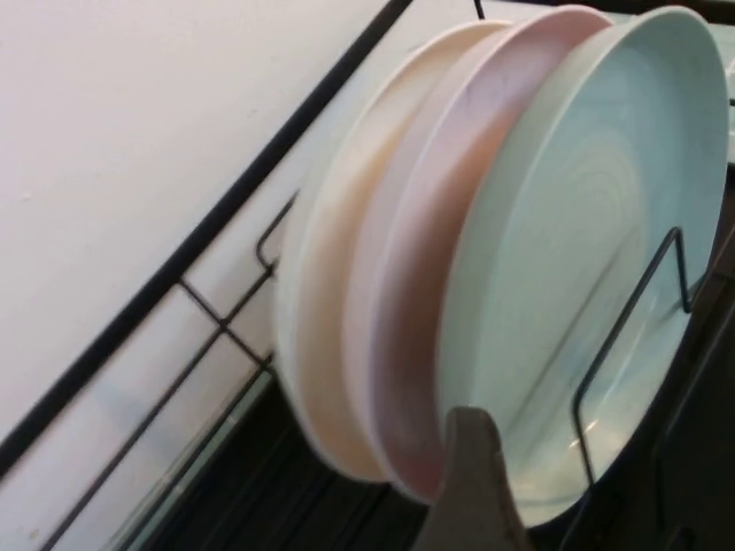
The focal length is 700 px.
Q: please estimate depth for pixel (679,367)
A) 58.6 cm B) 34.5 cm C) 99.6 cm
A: B) 34.5 cm
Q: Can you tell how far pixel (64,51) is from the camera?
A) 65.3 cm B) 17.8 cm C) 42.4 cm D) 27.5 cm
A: D) 27.5 cm
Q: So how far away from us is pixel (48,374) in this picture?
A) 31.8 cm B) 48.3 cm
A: A) 31.8 cm
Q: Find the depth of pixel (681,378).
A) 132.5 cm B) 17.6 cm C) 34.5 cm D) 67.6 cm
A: C) 34.5 cm
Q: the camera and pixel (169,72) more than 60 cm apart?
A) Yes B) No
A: B) No
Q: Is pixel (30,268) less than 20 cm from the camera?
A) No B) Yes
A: A) No
